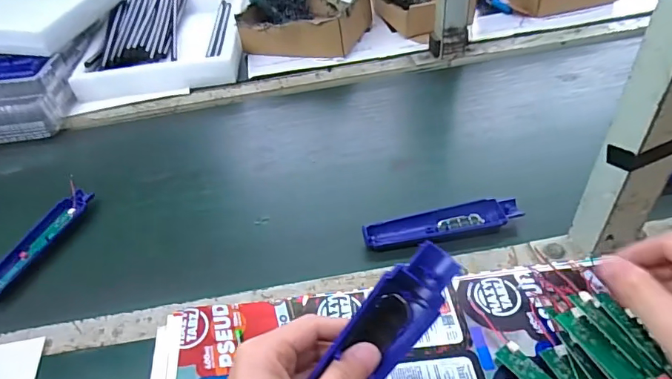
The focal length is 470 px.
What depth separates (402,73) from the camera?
0.819 meters

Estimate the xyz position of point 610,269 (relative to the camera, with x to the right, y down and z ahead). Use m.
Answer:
(0.178, 0.052, 0.314)

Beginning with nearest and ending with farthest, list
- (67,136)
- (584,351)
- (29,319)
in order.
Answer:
1. (584,351)
2. (29,319)
3. (67,136)

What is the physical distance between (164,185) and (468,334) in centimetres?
44.3

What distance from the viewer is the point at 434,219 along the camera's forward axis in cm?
53.7

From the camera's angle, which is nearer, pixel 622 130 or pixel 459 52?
pixel 622 130

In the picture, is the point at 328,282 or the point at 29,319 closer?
the point at 328,282

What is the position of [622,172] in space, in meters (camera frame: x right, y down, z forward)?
(0.239, -0.014, 0.407)

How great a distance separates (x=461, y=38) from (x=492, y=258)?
0.437 metres

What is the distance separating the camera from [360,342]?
0.285 meters

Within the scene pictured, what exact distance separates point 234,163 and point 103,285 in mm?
244

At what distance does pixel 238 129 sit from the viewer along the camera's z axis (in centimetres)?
73.9

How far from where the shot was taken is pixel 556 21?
871 millimetres

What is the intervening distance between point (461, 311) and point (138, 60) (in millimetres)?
715

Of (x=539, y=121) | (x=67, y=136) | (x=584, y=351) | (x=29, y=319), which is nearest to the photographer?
(x=584, y=351)

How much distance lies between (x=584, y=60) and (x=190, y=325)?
72.6cm

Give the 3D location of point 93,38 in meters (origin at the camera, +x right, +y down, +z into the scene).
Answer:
(-0.479, -0.298, 0.906)

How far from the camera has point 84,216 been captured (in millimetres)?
586

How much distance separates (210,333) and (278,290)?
0.276ft

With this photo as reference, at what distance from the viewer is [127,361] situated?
42.9 cm

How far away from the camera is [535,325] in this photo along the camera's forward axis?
418mm

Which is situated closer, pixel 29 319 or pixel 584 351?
pixel 584 351

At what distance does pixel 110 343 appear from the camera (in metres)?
0.446
